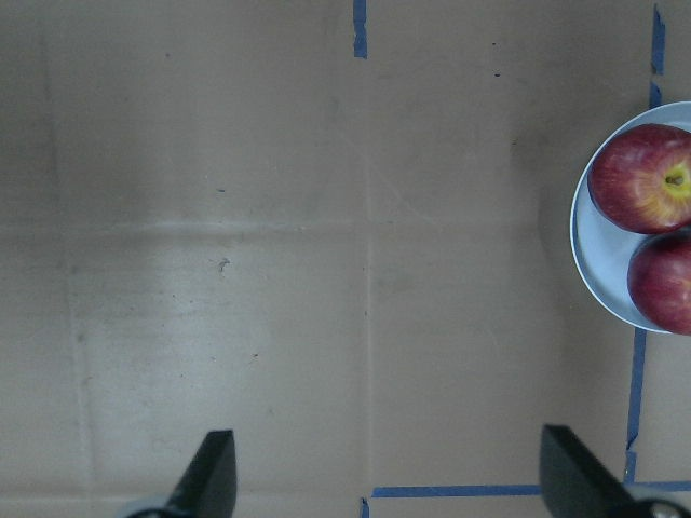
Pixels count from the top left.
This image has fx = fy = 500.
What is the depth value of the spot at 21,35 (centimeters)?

38.7 cm

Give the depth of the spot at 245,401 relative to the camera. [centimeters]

43.0 cm

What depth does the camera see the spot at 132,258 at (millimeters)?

412 mm

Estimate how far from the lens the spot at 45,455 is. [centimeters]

43.5 cm

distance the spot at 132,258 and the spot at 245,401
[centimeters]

15.4 cm

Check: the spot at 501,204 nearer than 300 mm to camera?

no

